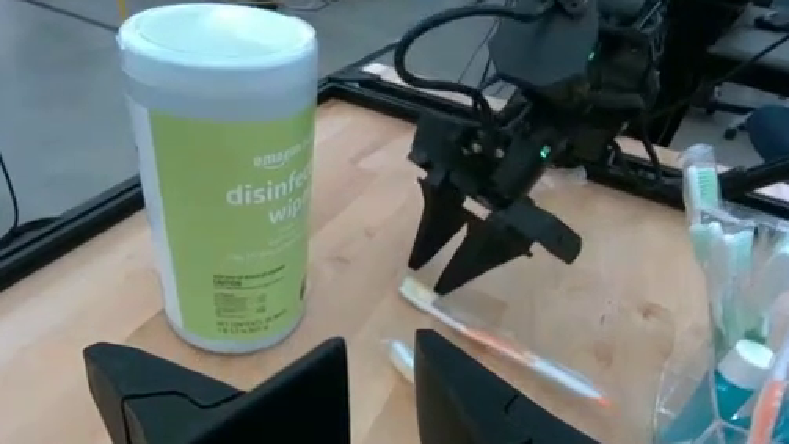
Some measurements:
To push the green wipes canister off the farther of the photo's left and right edges, which side of it do I poke, left or right? -> left
Is the claim 'the green wipes canister is not on the left side of the photo' correct? -> no
